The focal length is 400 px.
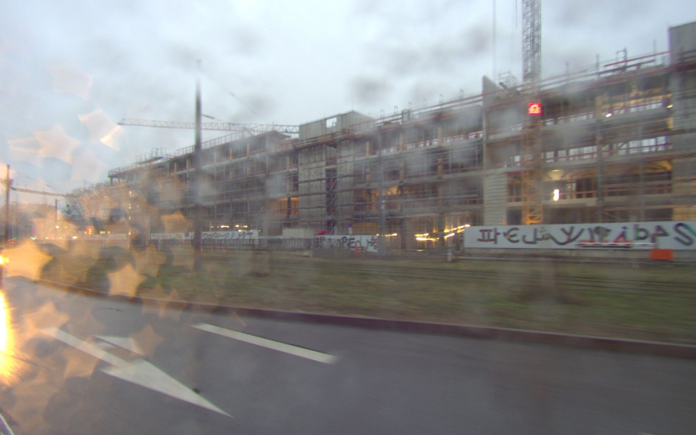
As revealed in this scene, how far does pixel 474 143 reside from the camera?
46245mm

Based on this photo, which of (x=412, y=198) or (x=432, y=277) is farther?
(x=412, y=198)

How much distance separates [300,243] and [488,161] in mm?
26092

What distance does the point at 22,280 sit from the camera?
13.4 meters

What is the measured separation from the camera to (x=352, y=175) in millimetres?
58169

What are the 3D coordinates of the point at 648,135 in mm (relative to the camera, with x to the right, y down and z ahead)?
(25514, -6778, 35867)

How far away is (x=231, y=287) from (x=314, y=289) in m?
2.38

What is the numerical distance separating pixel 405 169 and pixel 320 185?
15.9 m

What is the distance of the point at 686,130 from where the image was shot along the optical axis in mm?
34398

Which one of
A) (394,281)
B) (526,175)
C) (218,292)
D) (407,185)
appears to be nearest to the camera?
(218,292)

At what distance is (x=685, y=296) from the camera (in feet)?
36.2

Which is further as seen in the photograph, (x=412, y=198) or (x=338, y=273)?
(x=412, y=198)

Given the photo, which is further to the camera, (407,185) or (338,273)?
(407,185)

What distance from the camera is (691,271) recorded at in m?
19.2

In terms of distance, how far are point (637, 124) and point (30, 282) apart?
4624 centimetres

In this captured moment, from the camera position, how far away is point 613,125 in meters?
39.1

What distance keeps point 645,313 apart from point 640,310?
0.44m

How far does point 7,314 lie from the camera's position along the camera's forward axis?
762 cm

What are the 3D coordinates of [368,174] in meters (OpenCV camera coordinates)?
(2.73, -5.57, 54.20)

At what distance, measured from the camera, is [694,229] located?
97.5 feet

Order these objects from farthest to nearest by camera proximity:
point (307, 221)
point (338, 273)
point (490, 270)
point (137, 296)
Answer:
point (307, 221) > point (490, 270) > point (338, 273) > point (137, 296)

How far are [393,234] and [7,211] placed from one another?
44.7 metres

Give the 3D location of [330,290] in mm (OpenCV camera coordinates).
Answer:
(-503, 1988, 11289)
